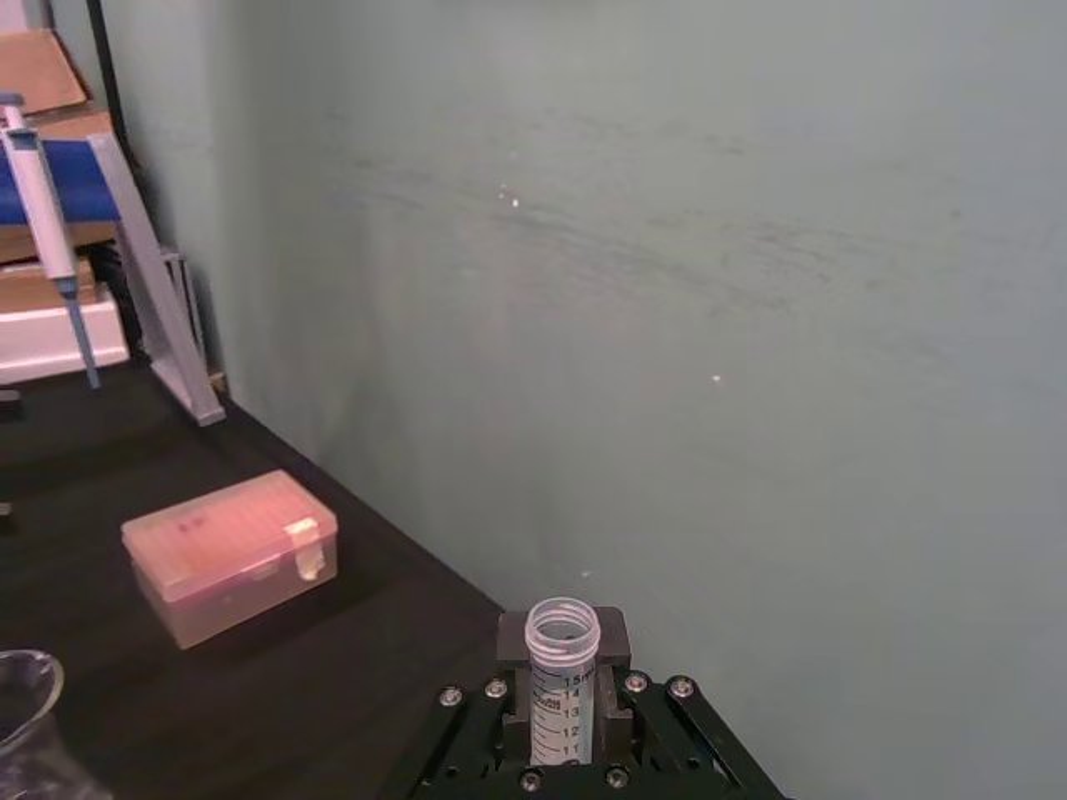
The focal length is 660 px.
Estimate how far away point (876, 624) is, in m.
0.646
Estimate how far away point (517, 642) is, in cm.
14.8
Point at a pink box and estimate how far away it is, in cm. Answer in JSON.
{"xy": [220, 557], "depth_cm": 41.5}
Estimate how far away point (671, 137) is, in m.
0.649
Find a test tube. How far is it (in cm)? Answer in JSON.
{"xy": [561, 624], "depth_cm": 15.2}
